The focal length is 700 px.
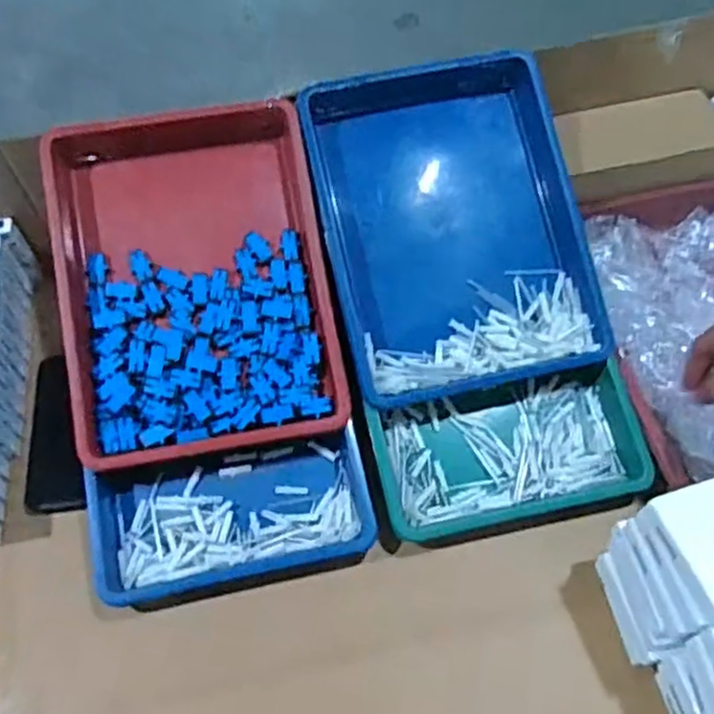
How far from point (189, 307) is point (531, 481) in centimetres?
35.2

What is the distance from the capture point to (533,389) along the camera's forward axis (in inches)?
26.50

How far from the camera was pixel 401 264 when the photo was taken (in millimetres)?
673

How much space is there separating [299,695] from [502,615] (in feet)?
0.597

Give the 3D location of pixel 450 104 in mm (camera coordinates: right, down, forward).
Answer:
(94, -255, 708)

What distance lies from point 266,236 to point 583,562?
0.410 meters

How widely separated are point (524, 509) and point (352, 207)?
12.73 inches

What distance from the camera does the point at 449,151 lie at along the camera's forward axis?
0.702 metres

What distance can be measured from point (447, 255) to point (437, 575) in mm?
301

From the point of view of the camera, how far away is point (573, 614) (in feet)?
1.926

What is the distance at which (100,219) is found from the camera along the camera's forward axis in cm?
65.5

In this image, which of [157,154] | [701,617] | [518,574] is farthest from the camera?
[157,154]

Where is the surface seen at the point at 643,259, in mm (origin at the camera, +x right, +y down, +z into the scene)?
(308, -104, 754)

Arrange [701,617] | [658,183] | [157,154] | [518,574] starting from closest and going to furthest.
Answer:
[701,617] < [518,574] < [157,154] < [658,183]

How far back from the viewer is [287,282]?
2.148ft

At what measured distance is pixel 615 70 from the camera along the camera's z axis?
765 millimetres

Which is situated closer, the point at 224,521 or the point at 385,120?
the point at 224,521

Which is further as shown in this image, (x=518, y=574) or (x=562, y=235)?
(x=562, y=235)

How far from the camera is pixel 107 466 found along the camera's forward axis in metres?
0.599

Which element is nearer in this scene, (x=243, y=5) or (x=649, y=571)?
(x=649, y=571)

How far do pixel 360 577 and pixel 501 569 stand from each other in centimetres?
12.3

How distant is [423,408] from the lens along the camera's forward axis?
661 mm

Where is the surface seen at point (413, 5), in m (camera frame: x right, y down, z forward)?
(0.192, -1.187, 2.358)
